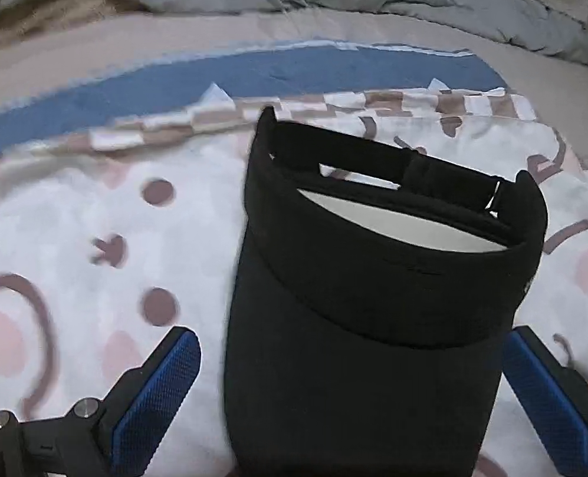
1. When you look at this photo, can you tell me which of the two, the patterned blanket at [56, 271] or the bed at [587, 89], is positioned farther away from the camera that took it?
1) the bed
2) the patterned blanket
1
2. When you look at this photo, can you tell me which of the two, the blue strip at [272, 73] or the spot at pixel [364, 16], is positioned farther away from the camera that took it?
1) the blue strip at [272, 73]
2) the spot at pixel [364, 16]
2
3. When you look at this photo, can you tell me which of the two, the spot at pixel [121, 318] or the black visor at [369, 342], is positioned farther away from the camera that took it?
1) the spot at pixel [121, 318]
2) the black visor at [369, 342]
1
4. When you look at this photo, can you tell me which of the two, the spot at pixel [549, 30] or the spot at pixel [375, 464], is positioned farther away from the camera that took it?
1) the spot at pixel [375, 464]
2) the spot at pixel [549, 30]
2
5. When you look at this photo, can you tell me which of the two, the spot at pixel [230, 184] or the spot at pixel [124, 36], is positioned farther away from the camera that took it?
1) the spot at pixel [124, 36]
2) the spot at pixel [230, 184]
1
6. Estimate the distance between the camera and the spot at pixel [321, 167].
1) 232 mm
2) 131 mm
1
